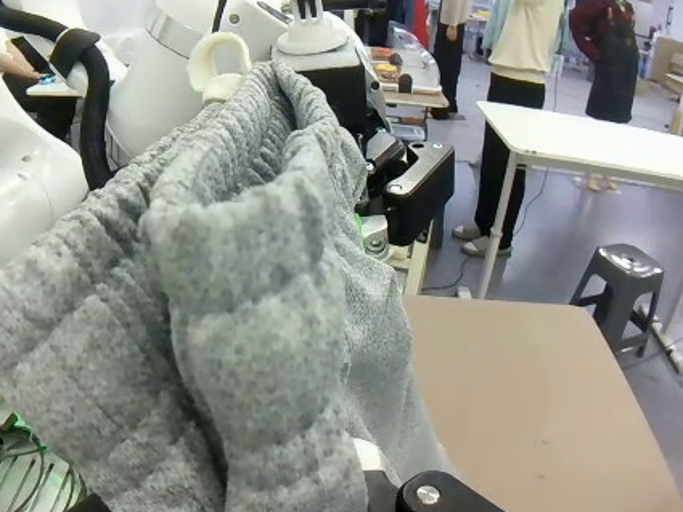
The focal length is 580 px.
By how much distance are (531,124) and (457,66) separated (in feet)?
10.349

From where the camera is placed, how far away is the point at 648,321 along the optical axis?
7.426 feet

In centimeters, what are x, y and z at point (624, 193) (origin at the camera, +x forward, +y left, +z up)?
(415.1, -220.8, 47.1)

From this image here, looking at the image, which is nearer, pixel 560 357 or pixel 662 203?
pixel 560 357

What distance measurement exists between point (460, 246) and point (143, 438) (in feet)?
10.075

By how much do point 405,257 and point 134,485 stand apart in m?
1.996

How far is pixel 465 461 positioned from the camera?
63.1 cm

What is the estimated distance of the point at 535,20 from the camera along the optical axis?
238.1 cm

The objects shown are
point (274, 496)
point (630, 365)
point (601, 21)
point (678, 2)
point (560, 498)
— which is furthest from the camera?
point (678, 2)

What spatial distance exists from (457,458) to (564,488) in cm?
13.3

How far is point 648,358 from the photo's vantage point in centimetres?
231.0

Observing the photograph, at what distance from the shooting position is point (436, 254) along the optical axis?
2.980 m

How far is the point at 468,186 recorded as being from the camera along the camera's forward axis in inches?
150.40

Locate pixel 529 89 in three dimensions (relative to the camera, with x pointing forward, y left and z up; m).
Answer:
(2.556, -0.890, 0.772)

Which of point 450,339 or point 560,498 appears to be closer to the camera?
point 560,498

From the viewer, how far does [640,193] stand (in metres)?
4.232

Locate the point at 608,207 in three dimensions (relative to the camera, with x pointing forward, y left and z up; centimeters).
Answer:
(384.1, -190.4, 33.1)

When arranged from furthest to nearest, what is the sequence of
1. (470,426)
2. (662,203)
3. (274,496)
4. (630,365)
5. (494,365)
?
(662,203) → (630,365) → (494,365) → (470,426) → (274,496)

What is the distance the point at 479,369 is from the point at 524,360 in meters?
0.081

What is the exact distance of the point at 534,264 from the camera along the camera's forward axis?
3.027m

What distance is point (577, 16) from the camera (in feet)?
11.766

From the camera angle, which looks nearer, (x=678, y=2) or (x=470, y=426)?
(x=470, y=426)

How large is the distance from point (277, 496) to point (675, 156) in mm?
2316
